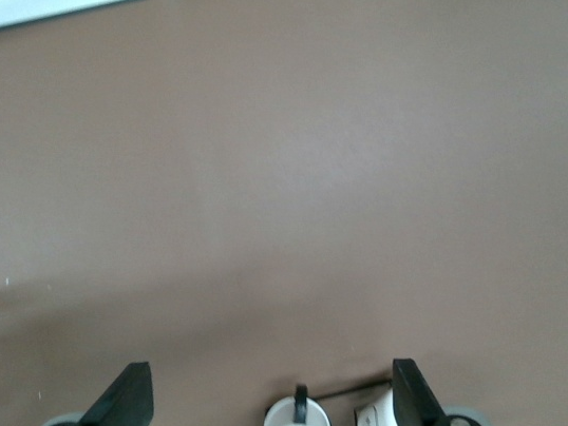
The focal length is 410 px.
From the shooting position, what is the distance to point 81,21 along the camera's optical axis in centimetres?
61.8

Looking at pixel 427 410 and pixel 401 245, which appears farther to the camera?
pixel 401 245

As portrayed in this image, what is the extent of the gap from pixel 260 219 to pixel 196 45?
10.95 inches

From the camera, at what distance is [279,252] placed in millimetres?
631

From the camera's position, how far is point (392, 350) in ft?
2.09

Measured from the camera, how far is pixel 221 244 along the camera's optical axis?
2.071ft

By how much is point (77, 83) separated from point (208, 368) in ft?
1.57

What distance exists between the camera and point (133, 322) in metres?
0.64

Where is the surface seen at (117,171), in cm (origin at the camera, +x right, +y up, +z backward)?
(-25.1, 6.3, -62.7)

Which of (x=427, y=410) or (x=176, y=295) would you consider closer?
(x=427, y=410)

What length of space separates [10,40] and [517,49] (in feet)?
2.52

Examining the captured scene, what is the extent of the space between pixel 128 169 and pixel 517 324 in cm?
65.8

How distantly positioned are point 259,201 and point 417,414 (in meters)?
0.53

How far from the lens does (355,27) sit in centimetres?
61.7

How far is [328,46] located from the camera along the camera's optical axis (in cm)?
61.8

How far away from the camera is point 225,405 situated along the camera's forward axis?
641mm

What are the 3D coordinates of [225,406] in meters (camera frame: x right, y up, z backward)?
(-0.092, -0.306, -0.641)

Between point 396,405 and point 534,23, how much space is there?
689mm

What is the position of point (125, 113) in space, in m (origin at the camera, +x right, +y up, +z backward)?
(-0.238, 0.150, -0.624)

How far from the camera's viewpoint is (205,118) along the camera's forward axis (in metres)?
0.62
